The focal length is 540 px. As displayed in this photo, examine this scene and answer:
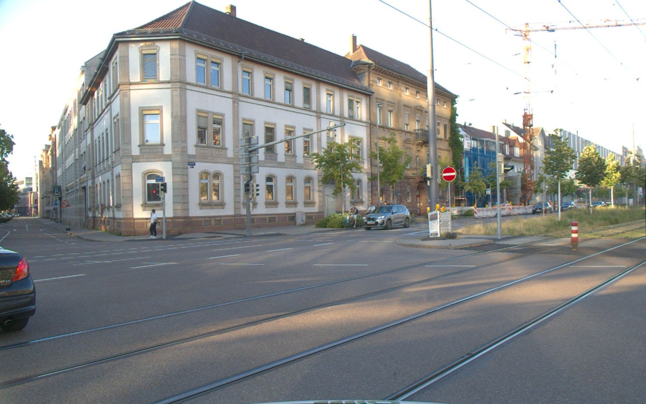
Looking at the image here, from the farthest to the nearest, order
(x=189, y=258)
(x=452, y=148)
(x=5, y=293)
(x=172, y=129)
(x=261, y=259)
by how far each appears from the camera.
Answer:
(x=452, y=148) > (x=172, y=129) > (x=189, y=258) > (x=261, y=259) > (x=5, y=293)

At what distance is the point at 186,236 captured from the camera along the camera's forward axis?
3364cm

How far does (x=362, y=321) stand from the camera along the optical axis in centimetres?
709

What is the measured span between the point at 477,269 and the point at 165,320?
288 inches

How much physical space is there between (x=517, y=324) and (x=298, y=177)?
3835 centimetres

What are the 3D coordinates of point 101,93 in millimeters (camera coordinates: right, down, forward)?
(-19123, -8499, 45870)

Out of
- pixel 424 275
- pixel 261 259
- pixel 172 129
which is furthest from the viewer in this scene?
pixel 172 129

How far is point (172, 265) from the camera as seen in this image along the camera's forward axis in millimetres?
15860

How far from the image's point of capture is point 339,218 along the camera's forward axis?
41099mm

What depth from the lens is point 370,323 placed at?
273 inches

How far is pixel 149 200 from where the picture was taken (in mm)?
35086

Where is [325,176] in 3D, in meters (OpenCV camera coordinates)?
(-0.21, -1.68, 42.68)

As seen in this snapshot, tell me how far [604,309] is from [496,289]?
2081mm

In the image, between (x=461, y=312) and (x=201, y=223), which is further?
(x=201, y=223)

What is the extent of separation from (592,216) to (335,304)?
33980 millimetres

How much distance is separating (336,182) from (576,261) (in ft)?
103

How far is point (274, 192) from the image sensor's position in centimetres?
4253

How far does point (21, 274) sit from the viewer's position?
6347mm

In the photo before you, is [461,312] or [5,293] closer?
[5,293]

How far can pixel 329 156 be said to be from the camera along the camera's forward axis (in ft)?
134

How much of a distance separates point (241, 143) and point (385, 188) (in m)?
24.5

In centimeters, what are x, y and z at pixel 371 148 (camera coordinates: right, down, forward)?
(432, -477, 5416)

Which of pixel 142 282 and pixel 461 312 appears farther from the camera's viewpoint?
pixel 142 282
